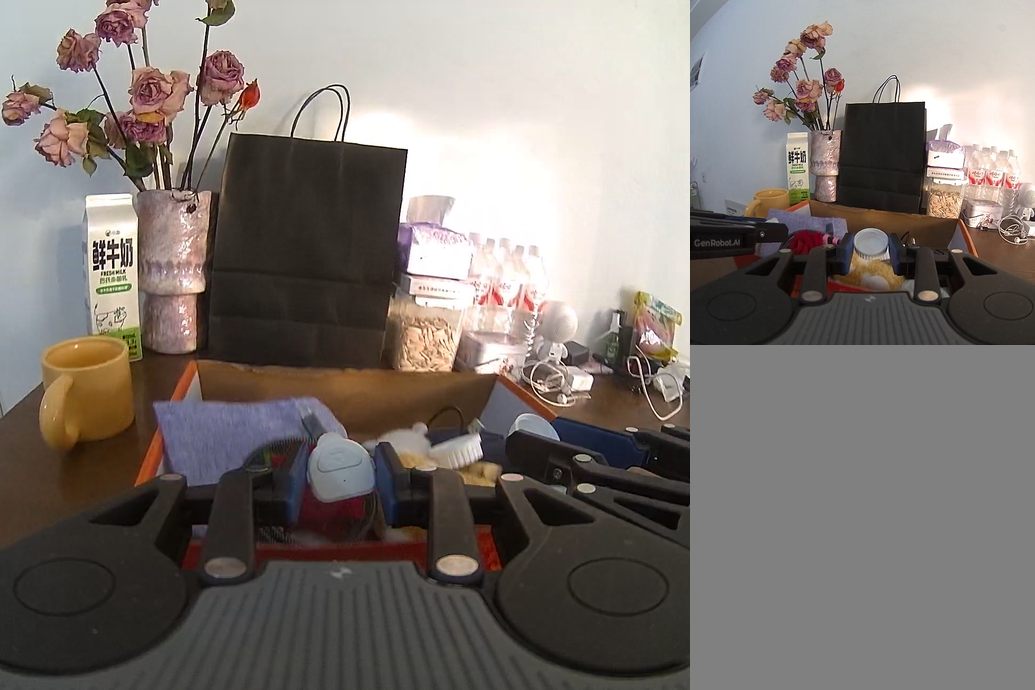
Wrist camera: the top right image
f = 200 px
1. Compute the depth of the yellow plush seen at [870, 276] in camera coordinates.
Approx. 20.6 centimeters.
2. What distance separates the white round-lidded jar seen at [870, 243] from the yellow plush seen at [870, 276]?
Approx. 10.1 centimeters.
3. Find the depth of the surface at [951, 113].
Approx. 57.1 centimeters.
